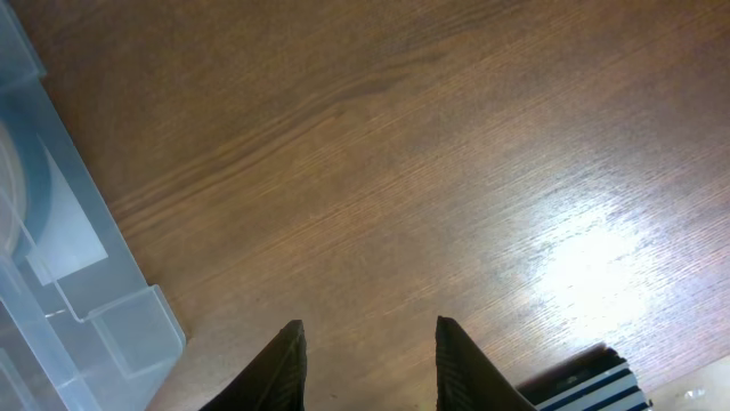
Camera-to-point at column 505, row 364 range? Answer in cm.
35.5

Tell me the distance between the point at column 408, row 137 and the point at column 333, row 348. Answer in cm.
21.0

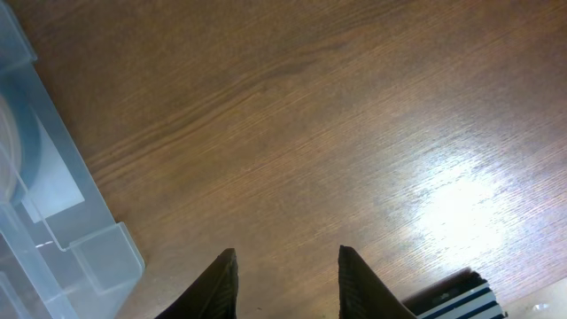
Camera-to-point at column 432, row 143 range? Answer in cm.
33.0

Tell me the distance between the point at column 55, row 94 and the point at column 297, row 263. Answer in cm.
34.3

